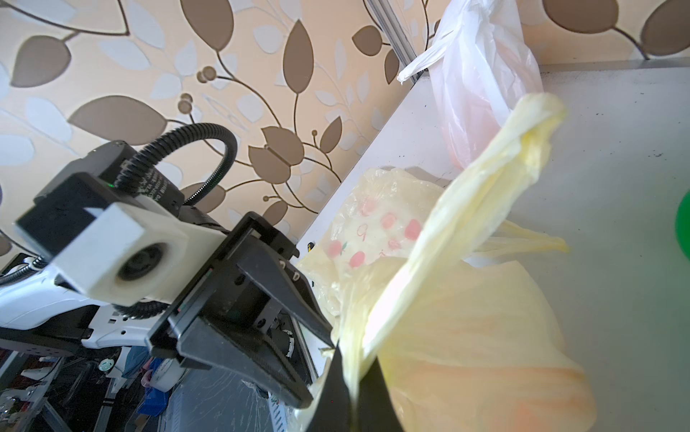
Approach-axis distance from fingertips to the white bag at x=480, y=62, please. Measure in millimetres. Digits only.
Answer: 317
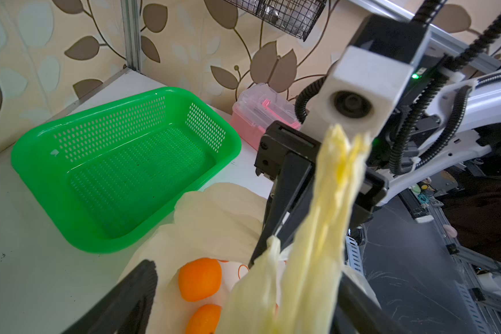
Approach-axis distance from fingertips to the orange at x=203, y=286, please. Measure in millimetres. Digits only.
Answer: 123
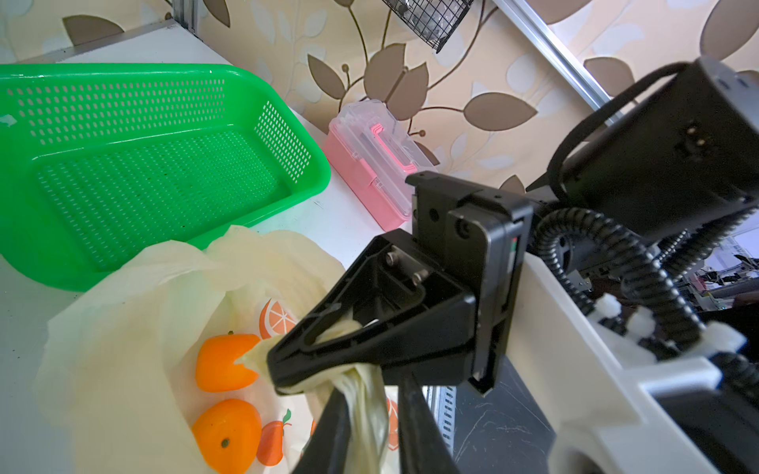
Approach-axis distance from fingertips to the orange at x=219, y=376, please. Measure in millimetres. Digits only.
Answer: 143
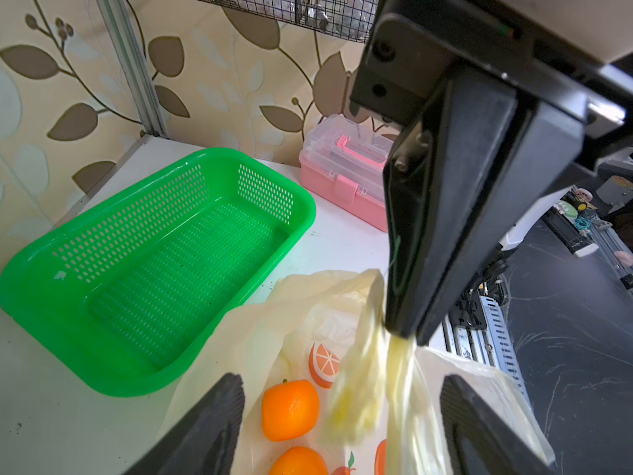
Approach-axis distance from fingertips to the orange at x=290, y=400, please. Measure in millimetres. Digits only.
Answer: 147
